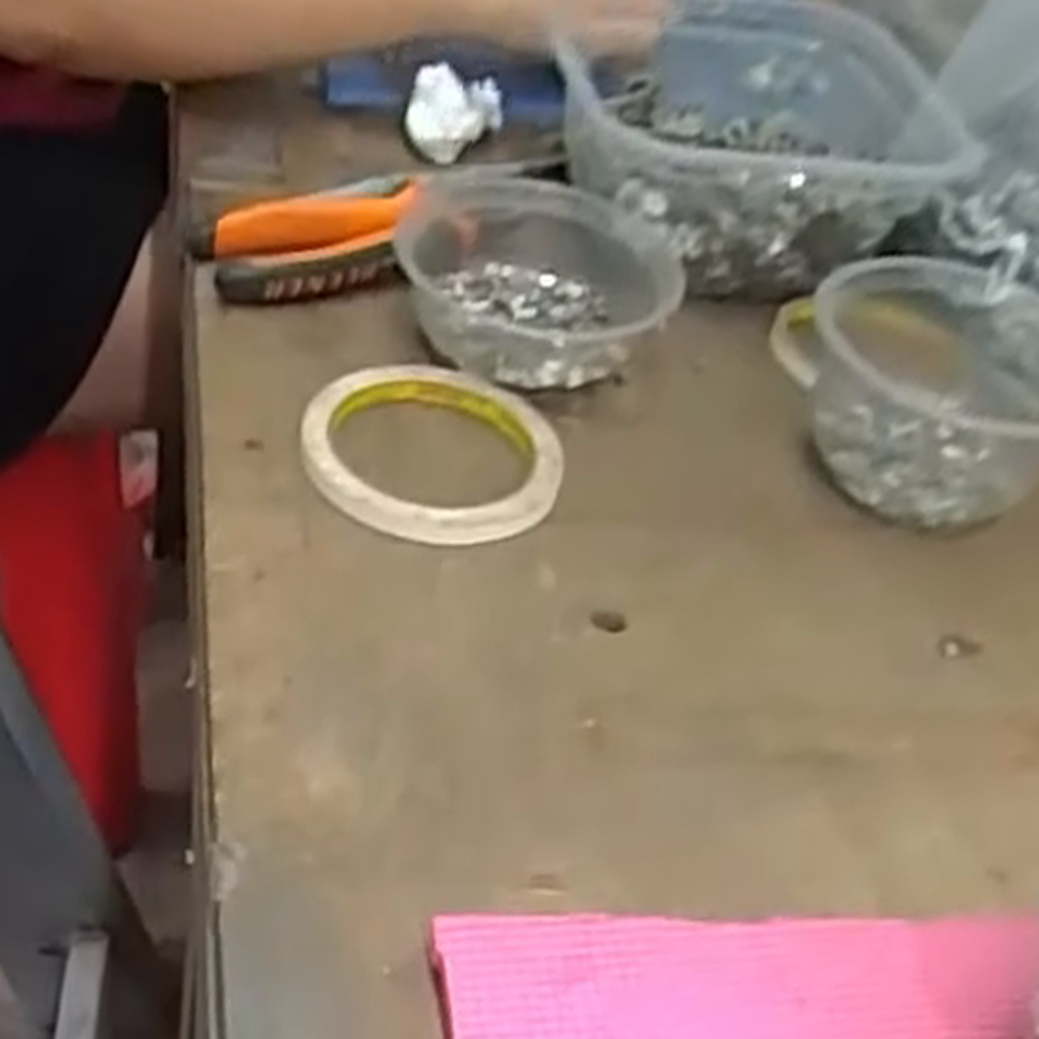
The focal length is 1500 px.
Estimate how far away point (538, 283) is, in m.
0.611
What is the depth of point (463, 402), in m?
0.558
